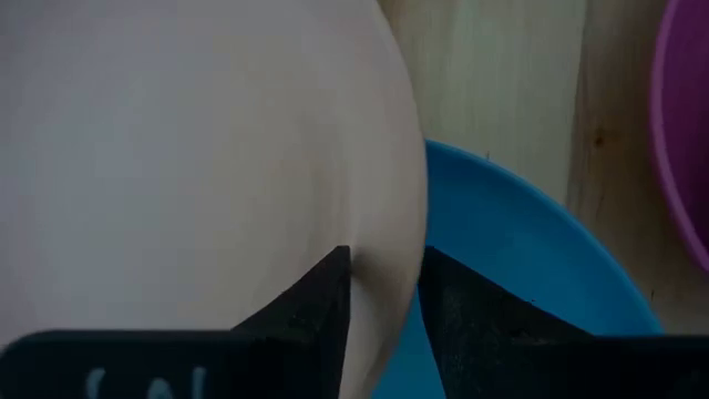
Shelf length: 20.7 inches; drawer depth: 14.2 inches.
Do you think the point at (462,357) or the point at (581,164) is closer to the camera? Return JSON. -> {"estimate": "point at (462,357)"}
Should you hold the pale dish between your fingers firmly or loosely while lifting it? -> Firmly
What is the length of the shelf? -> 20.7 inches
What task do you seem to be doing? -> Gripping a pale plate by its rim
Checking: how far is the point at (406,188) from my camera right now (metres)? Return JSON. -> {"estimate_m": 0.098}
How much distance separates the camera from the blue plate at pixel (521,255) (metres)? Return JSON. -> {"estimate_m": 0.128}
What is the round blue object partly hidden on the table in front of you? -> It looks like a blue plate or shallow dish.
